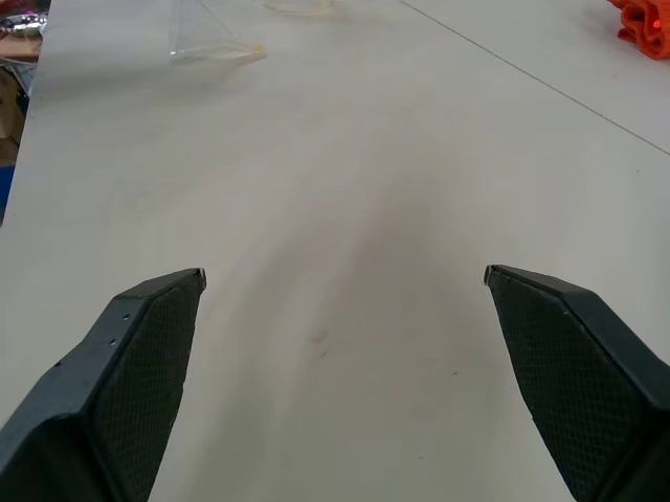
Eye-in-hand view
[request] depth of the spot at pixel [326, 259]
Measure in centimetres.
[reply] around 19.3 cm
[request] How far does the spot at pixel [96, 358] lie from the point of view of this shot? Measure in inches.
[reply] around 2.4 in
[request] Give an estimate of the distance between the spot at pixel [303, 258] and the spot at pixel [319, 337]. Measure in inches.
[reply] around 1.7 in
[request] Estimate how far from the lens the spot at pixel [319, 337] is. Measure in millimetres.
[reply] around 164 mm
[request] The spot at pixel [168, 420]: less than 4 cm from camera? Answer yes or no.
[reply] no
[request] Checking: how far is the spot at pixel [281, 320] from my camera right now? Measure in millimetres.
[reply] around 169 mm
